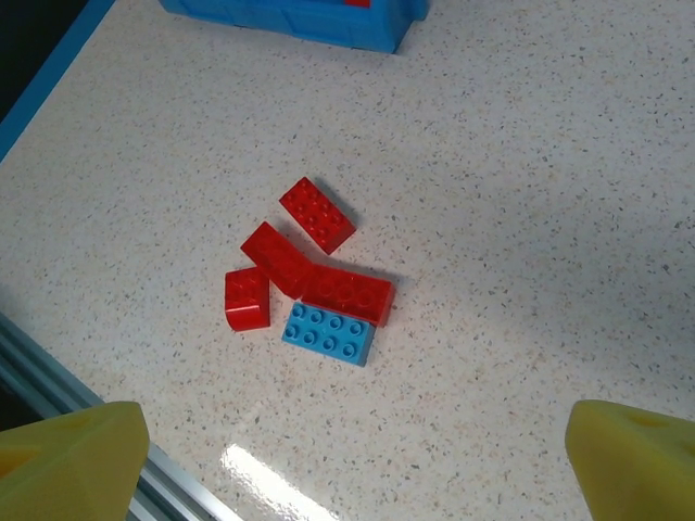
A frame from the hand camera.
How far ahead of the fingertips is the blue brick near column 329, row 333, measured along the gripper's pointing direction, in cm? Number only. 18.9
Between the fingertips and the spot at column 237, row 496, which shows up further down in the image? the spot at column 237, row 496
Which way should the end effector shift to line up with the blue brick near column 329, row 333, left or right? left
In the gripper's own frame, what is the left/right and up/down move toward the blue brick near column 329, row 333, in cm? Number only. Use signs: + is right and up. -1.7, -11.1
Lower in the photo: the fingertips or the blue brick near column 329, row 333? the fingertips
